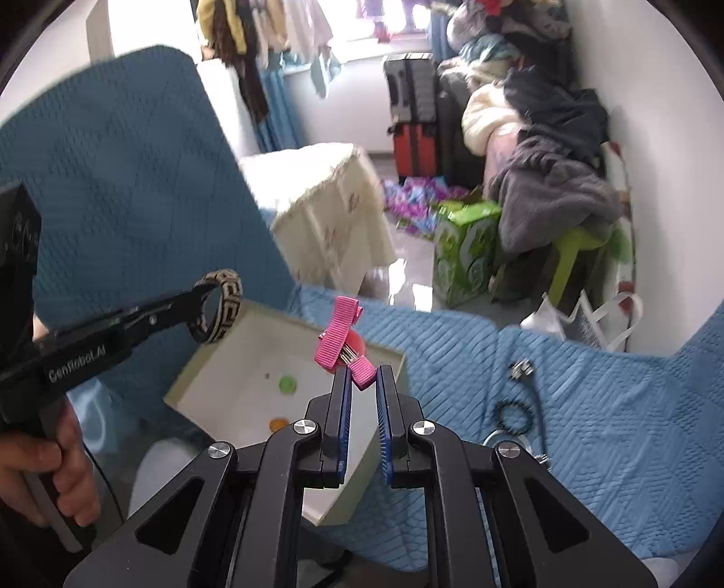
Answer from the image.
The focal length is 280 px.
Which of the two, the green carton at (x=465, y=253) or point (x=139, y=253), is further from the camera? the green carton at (x=465, y=253)
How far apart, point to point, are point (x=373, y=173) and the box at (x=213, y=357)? 69.4 cm
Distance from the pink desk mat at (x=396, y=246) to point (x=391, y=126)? no pink desk mat in view
